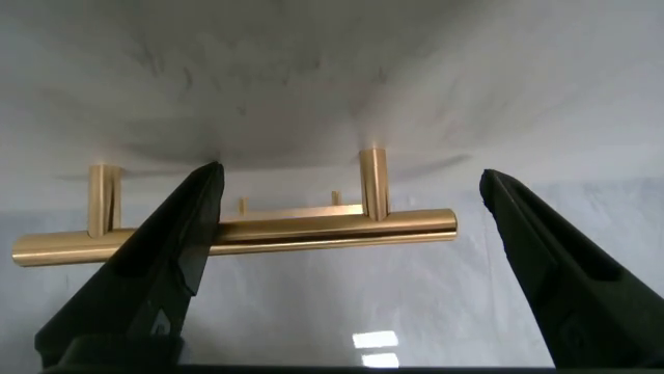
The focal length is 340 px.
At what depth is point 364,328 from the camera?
21.38 inches

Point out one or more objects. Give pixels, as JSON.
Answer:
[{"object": "handle", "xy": [311, 226]}]

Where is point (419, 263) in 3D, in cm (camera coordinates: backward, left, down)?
(-56.2, -14.9, 12.8)

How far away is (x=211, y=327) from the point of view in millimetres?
540

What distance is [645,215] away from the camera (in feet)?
1.921

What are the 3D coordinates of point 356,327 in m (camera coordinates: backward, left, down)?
(-0.543, -0.043, 0.226)

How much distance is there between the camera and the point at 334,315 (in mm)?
545

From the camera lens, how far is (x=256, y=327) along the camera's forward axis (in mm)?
540

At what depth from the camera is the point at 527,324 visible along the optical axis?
548 millimetres

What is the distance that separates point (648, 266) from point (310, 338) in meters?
0.586

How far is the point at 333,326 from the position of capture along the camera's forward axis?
1.777ft

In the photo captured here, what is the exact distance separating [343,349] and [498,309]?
10.21 inches

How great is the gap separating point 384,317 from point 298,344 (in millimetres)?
143

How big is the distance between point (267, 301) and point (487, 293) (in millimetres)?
359

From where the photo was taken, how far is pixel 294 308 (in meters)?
0.548
